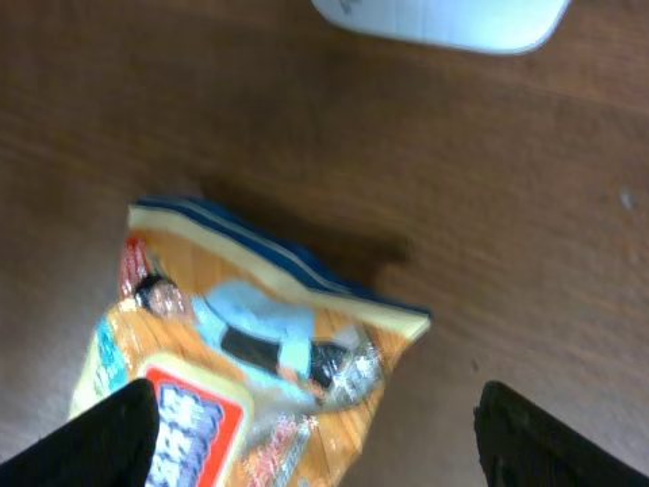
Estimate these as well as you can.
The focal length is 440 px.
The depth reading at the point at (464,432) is 18.6cm.
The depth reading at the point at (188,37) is 20.7cm.
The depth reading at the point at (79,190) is 22.5cm.
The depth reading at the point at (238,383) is 16.1cm.
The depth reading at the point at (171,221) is 17.2cm.
